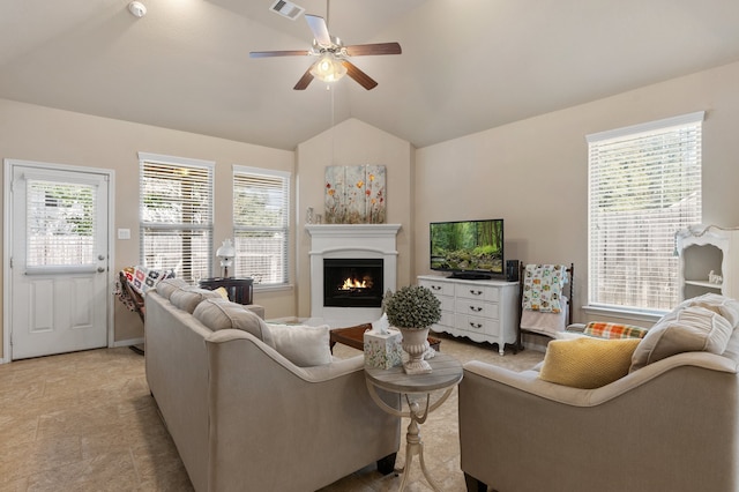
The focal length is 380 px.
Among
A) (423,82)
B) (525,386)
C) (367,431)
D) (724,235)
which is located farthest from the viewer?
(423,82)

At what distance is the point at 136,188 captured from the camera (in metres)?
4.53

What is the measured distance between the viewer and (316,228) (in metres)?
5.49

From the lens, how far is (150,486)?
190cm

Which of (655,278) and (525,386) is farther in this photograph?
(655,278)

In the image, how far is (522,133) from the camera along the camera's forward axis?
445 centimetres

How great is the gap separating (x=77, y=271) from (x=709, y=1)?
20.5 ft

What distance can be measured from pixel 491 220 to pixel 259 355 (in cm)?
363

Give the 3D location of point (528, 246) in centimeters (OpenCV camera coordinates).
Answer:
(188, 1, 445)

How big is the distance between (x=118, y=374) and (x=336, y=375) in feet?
9.42

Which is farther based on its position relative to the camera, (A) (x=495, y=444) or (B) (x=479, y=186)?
(B) (x=479, y=186)

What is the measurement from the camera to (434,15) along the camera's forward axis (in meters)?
3.62

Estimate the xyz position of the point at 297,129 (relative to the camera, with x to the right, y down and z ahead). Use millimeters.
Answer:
(-1047, -1684, 5457)

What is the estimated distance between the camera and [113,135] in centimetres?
438

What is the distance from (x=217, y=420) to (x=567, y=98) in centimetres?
425

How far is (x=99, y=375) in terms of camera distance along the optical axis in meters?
3.48

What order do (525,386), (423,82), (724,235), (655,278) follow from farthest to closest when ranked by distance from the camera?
(423,82) → (655,278) → (724,235) → (525,386)

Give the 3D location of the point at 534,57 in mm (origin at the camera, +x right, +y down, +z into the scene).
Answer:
(1579, -1812, 3609)

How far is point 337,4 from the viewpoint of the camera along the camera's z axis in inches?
141

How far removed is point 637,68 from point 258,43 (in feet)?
12.1

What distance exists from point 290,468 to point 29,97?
4.59 m

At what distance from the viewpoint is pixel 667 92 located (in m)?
3.39

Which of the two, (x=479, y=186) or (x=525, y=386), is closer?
(x=525, y=386)
